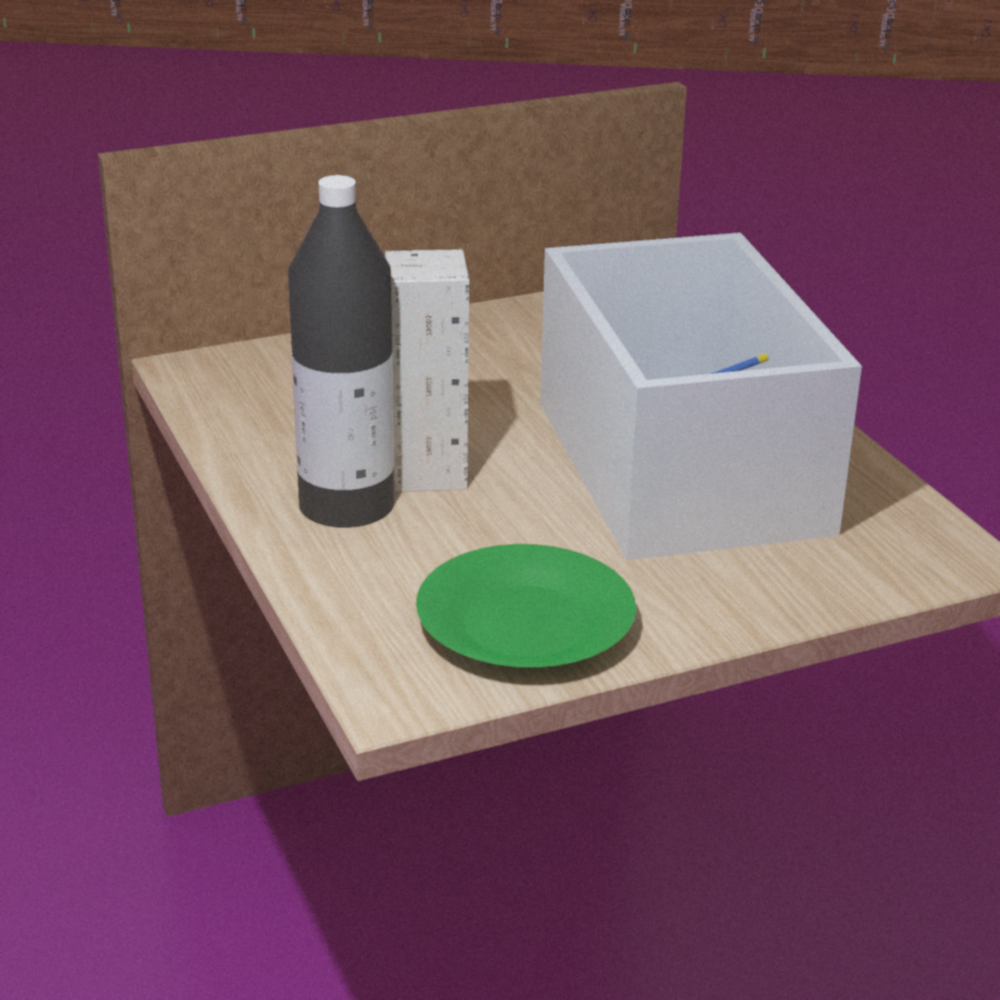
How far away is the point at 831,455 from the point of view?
5.255 ft

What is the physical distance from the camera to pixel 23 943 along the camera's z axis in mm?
2055

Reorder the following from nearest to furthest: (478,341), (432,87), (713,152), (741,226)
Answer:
(478,341) < (741,226) < (713,152) < (432,87)

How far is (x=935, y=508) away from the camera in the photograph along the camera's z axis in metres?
1.693

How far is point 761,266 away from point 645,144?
0.370 metres

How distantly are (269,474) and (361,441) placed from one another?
0.157 m

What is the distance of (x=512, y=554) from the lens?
1578mm

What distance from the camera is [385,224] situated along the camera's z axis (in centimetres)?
197.2

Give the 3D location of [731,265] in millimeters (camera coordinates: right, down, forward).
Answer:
(229, -232, 1812)

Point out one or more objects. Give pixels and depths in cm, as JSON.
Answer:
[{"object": "bottle", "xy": [342, 365], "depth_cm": 156.2}]

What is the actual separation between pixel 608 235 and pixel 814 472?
581 millimetres

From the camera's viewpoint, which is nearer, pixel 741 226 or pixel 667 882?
pixel 667 882

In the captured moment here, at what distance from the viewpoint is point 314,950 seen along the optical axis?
205.3cm

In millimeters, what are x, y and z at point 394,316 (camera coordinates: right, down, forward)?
(-93, -161, 1609)

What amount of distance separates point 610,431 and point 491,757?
0.844 meters

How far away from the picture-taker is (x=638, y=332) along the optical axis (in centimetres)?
182.7

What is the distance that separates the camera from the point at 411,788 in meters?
2.297
